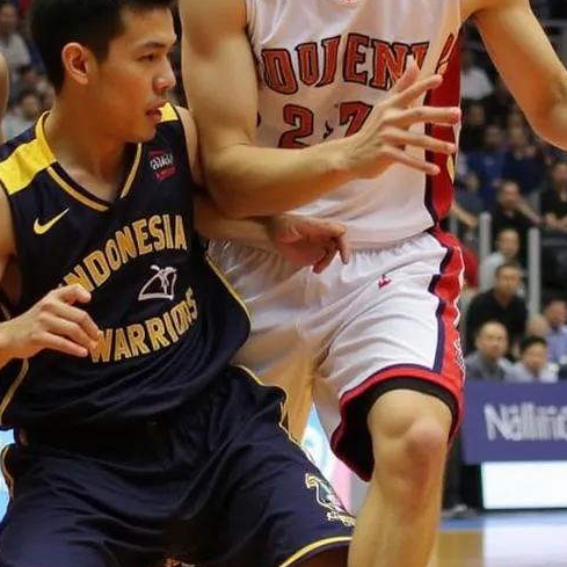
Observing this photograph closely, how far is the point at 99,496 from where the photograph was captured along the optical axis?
457 centimetres

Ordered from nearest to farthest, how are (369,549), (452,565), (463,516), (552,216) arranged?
(369,549) → (452,565) → (463,516) → (552,216)

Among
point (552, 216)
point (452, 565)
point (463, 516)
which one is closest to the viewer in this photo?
point (452, 565)

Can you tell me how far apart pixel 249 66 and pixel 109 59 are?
451 millimetres

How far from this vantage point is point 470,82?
20.6 meters

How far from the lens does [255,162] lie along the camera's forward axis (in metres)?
4.74

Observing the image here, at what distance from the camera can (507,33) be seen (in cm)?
526

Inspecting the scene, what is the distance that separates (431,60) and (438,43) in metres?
0.04

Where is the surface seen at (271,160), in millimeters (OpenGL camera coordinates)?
(-25, 263, -4711)

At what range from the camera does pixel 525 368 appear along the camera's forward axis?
49.4ft

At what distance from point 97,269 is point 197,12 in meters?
0.70

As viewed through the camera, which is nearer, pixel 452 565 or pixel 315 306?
pixel 315 306

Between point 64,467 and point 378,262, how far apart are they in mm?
962

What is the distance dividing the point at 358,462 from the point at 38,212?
0.96m

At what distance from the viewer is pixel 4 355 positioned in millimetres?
4374

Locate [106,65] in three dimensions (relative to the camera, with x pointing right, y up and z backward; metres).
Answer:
(-0.38, 0.46, -4.66)

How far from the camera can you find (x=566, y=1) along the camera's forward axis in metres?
24.4

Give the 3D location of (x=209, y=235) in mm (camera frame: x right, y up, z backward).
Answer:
(-172, 110, -5102)

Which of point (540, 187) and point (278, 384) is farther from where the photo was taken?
point (540, 187)

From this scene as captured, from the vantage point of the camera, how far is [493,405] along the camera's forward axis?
1458cm

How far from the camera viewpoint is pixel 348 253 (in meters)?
5.06

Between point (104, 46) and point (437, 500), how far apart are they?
3.95 feet

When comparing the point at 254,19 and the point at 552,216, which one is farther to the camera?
the point at 552,216
